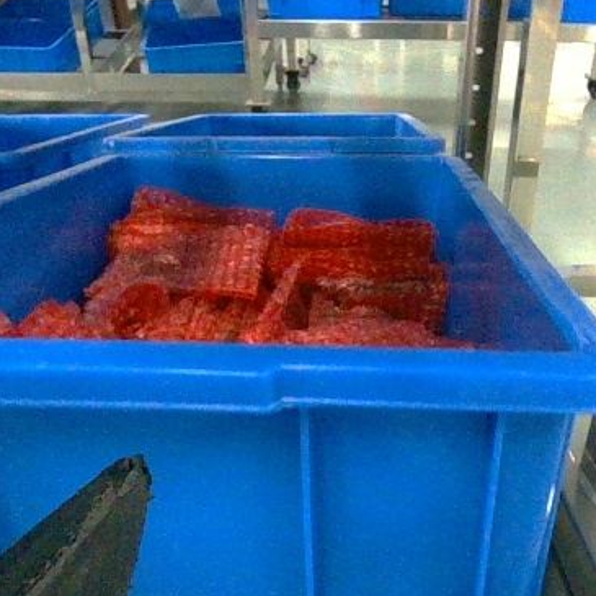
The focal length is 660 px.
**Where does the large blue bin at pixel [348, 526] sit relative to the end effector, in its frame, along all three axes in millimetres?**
left: 10 mm; down: 120 mm; forward: 101 mm

